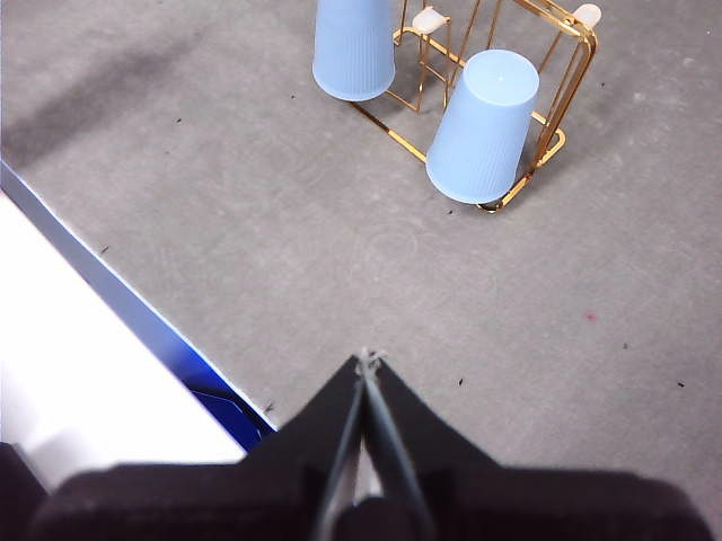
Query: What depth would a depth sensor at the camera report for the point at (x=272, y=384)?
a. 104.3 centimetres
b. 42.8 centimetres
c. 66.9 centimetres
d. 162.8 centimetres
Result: b
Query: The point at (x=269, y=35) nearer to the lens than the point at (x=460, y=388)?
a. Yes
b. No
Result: b
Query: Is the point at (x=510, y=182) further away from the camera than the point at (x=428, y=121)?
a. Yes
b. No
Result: b
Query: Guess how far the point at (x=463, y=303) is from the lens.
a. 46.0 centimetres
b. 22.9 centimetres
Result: a
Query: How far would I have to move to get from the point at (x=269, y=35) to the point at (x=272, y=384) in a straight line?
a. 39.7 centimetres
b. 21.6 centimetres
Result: a
